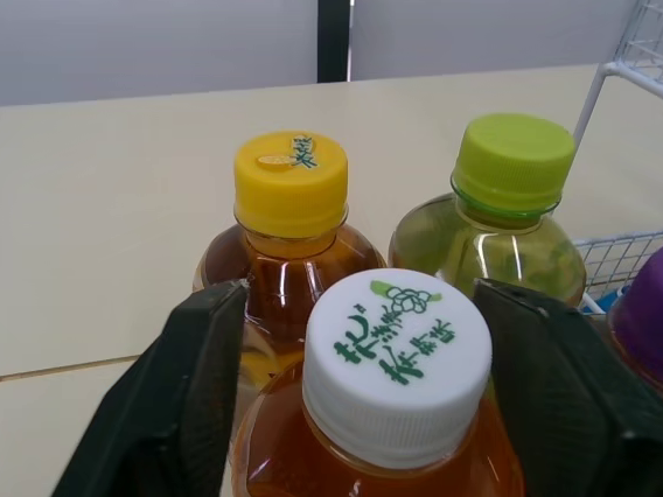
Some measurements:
- estimated 3D distance, the point at (202, 274) to the point at (465, 242) (inches): 3.3
- measured depth of the point at (465, 242) (inches): 5.4
- the point at (257, 258) z-depth (inches): 5.0
- the point at (202, 274) depth value (inches): 6.0
- Euclidean the point at (201, 358)–the point at (455, 421) (inches): 1.6
